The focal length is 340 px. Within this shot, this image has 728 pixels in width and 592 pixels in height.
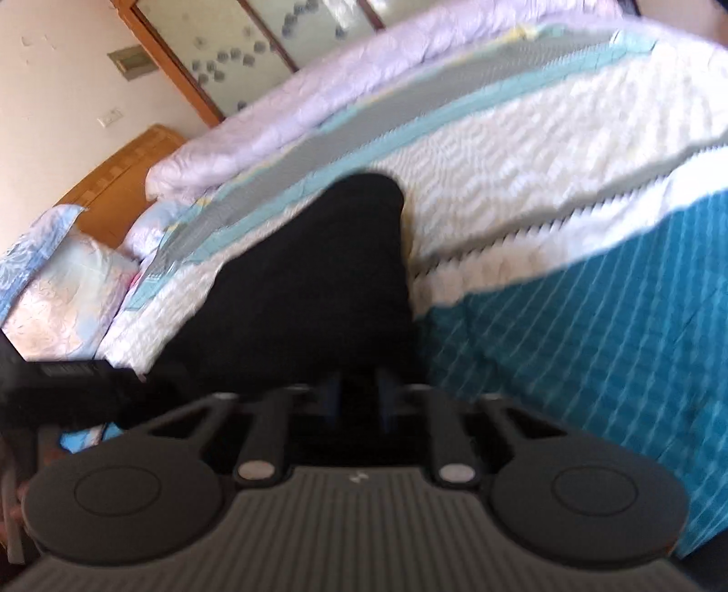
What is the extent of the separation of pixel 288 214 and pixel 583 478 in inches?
18.21

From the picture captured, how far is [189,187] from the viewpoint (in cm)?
118.4

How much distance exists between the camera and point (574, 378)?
0.117 meters

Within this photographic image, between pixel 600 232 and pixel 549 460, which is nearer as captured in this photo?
pixel 549 460

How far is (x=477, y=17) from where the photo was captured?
2.221 ft

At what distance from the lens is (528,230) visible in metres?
0.193

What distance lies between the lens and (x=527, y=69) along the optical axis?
0.386 meters

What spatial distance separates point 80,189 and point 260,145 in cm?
88.4

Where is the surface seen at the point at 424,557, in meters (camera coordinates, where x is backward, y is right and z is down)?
(-0.036, 0.010, 0.037)

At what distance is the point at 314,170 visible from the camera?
53.8 centimetres

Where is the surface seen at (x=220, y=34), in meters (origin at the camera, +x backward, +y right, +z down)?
(-1.666, -0.921, -1.759)

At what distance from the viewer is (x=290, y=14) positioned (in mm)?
1587

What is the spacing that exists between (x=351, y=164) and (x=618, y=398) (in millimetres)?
442

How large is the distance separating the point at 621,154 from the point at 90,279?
1134mm

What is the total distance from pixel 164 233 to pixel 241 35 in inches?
65.47

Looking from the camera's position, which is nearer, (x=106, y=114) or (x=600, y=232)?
(x=600, y=232)

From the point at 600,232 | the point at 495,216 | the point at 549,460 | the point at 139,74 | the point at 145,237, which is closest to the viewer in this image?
the point at 549,460

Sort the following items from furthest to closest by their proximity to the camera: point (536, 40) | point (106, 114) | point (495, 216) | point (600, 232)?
point (106, 114), point (536, 40), point (495, 216), point (600, 232)

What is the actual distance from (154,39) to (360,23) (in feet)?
4.864

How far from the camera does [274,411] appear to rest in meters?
0.079

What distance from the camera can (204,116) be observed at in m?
2.008

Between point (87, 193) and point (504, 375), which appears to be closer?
point (504, 375)

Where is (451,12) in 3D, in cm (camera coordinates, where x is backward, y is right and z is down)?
(-71.1, 27.8, -82.3)
